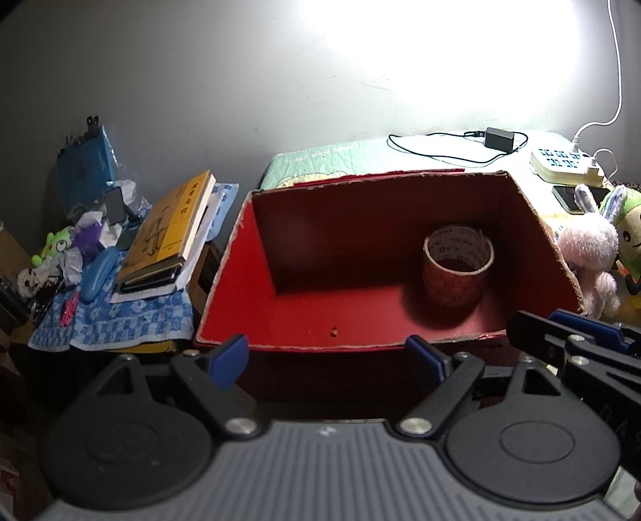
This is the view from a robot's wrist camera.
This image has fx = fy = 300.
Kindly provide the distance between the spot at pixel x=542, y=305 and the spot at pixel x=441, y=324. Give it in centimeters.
Best guess: 12 centimeters.
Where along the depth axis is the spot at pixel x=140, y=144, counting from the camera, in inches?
24 inches or so.
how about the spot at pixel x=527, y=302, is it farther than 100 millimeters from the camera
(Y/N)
Y.
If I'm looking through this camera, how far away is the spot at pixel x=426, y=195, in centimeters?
Depth: 30 centimeters.
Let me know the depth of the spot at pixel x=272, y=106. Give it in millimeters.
Around 581 millimeters.
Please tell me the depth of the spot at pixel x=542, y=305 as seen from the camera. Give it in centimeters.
I'd say 22 centimeters.
